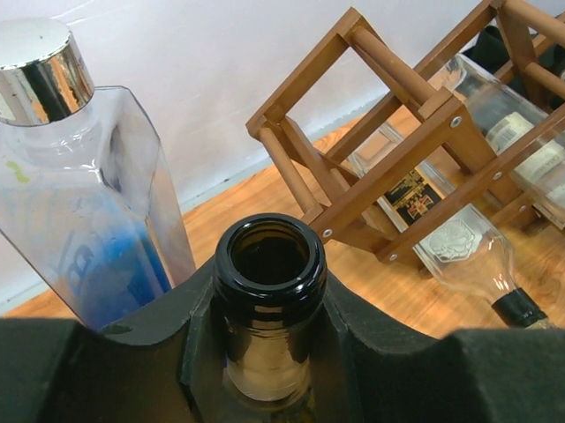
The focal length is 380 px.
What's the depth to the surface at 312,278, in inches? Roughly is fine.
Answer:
4 in
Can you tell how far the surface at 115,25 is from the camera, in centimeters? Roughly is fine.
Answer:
31 cm
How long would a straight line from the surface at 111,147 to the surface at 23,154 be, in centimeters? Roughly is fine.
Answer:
3 cm
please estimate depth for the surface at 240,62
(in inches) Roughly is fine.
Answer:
17 in
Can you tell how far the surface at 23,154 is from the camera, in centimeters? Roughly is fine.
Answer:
13 cm
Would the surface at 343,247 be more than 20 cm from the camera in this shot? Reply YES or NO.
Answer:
YES
